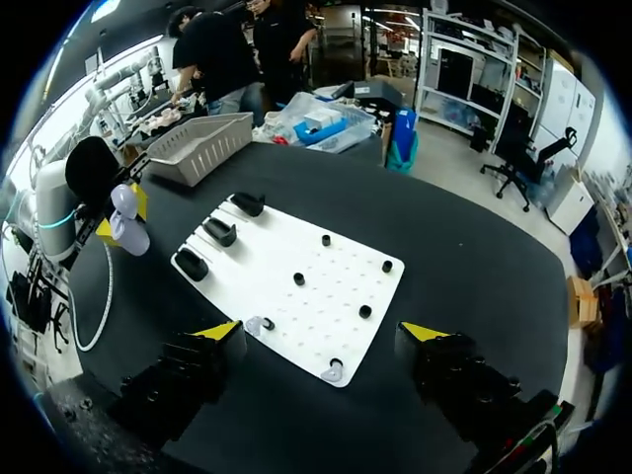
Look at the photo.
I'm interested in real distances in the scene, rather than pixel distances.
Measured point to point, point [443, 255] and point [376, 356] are 16.2 cm apart.
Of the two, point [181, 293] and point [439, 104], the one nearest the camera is point [181, 293].
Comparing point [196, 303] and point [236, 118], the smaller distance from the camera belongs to point [196, 303].
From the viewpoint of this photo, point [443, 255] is 24.8 cm away.
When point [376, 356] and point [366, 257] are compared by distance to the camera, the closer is point [376, 356].
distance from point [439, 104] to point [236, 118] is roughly 293.0 cm
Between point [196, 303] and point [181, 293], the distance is 3.5 cm.
